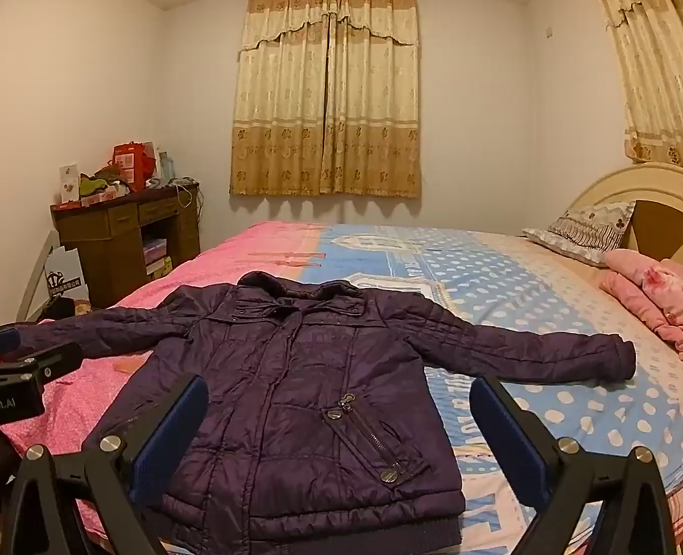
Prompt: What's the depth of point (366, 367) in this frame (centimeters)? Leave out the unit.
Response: 40.1

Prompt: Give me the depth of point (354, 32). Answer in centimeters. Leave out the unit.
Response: 180.0

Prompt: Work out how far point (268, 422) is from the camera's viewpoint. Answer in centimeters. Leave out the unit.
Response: 30.0

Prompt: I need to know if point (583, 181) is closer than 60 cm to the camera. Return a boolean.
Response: False

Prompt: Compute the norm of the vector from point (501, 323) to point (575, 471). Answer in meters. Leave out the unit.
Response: 0.574

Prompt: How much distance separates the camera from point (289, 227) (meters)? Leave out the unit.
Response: 1.446

